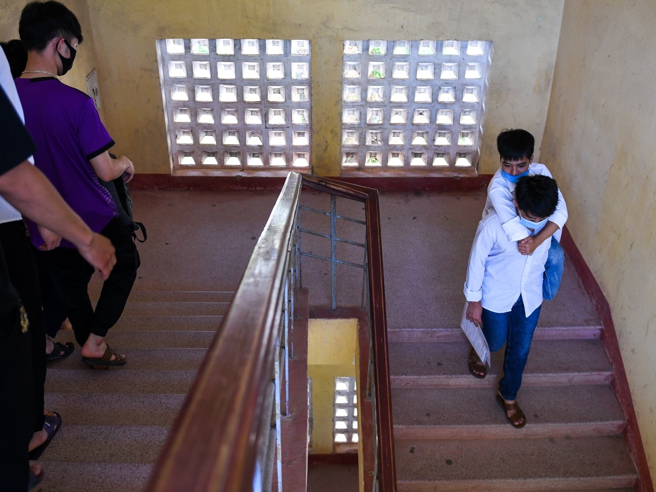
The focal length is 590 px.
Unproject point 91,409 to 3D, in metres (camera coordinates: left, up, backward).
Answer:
(0.94, -0.65, -2.36)

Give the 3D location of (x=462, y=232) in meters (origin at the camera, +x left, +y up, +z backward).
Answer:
(-1.14, 0.12, -5.08)

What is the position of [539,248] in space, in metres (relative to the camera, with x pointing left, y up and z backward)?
(-1.05, -0.01, -2.99)

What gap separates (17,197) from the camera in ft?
3.94

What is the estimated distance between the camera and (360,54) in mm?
5183

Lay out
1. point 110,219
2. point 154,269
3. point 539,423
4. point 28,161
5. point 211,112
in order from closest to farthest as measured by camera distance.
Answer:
point 28,161, point 110,219, point 539,423, point 154,269, point 211,112

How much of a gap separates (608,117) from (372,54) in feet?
6.74

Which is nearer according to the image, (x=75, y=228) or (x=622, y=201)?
(x=75, y=228)

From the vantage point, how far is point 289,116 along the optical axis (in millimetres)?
5425

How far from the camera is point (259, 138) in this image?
557 cm

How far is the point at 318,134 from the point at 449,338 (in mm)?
2356

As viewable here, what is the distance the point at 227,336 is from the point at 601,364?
11.8ft

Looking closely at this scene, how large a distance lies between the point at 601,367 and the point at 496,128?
2397mm

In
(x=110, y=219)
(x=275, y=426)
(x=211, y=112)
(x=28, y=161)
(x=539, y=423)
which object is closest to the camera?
(x=28, y=161)

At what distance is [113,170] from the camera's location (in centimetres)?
234

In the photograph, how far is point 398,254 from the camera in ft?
15.6

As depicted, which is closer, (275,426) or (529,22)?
(275,426)

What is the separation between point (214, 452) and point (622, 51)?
402 cm

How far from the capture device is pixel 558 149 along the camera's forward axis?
4.98 meters

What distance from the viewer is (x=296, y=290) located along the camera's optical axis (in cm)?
324

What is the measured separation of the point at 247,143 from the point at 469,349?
112 inches

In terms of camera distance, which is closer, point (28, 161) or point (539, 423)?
point (28, 161)

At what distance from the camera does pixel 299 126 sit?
18.0ft
